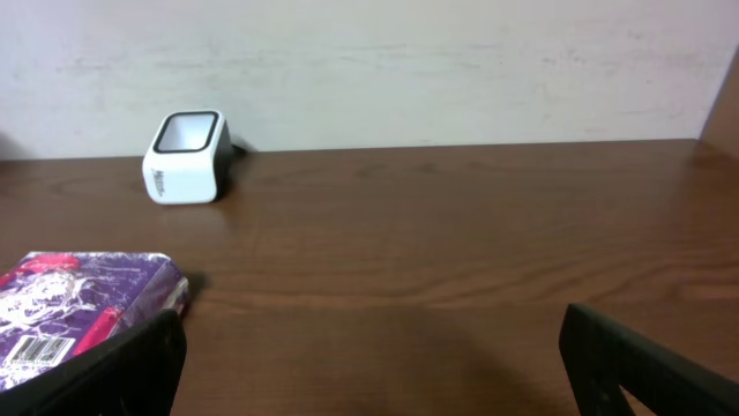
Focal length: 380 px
how far the barcode at (x=39, y=351) from gripper fingers
Give it in millimetres. Reply in plain English.
240 mm in a straight line.
